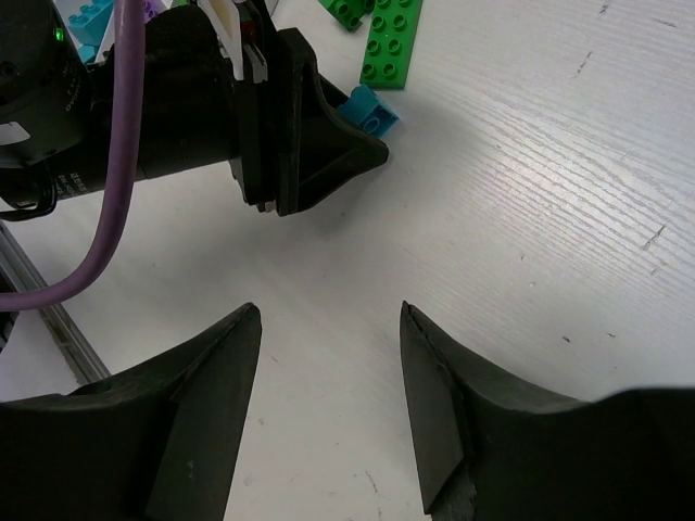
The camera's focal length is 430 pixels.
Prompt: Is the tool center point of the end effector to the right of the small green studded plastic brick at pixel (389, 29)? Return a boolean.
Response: false

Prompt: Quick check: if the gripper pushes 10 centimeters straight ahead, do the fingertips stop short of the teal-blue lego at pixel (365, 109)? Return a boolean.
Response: true

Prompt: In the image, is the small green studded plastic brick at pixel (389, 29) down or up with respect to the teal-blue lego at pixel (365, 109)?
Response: up

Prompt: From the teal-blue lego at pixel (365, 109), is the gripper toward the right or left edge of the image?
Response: left

